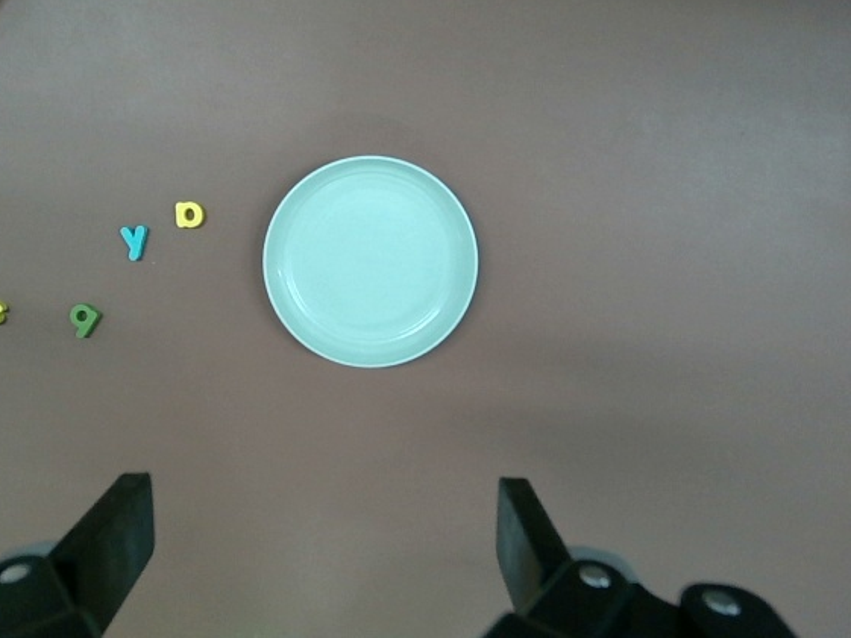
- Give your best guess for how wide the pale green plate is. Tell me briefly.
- The pale green plate: about 20cm.
